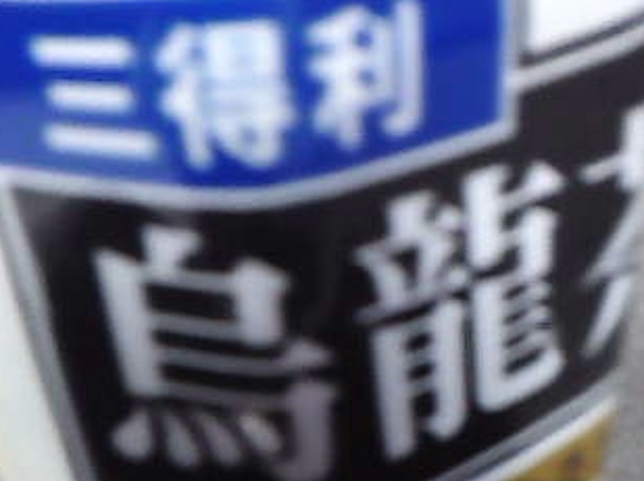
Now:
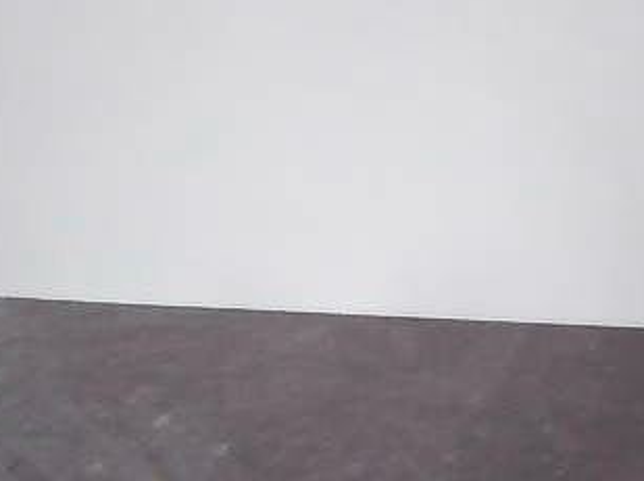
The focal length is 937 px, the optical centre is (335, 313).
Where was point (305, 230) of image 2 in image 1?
out of view
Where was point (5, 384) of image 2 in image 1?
out of view
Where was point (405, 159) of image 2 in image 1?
out of view
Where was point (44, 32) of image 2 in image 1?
out of view
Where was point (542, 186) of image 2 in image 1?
out of view
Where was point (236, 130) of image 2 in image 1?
out of view
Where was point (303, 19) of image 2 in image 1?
out of view
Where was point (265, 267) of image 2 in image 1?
out of view
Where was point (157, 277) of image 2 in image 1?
out of view
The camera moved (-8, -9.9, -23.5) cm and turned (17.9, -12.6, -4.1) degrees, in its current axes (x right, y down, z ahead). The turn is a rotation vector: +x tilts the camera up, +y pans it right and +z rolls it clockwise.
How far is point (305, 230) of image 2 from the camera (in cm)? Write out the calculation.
Match in image 1: out of view, so can't triangulate
Depth ≈ 86.1 cm
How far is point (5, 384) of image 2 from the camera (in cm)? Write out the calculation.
Match in image 1: out of view, so can't triangulate
Depth ≈ 88.0 cm
